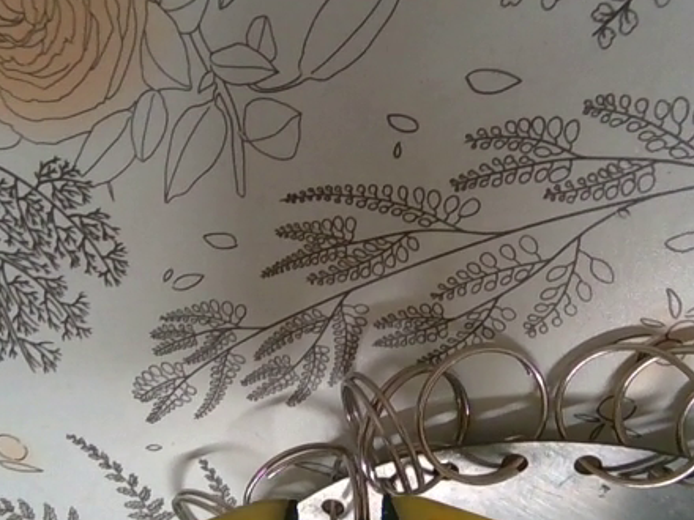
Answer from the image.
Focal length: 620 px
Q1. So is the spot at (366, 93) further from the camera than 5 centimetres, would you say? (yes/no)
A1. Yes

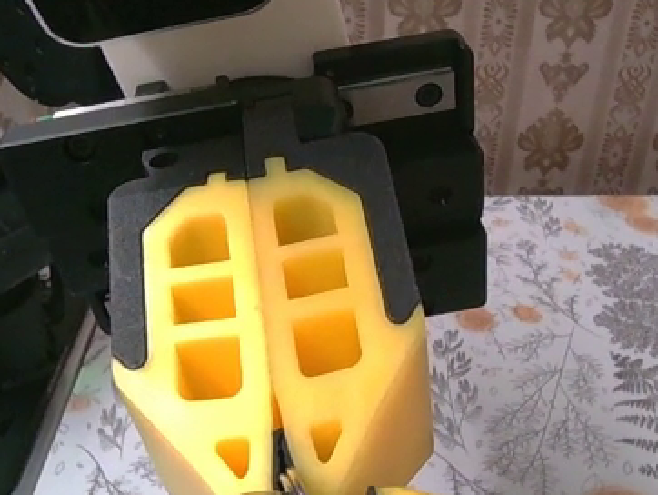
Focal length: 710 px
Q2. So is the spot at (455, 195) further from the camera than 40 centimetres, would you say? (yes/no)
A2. No

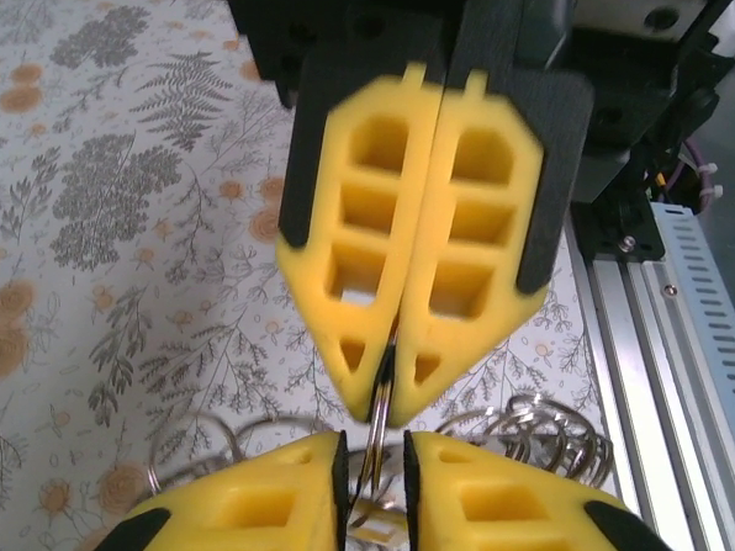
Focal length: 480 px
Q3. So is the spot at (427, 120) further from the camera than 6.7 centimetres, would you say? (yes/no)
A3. Yes

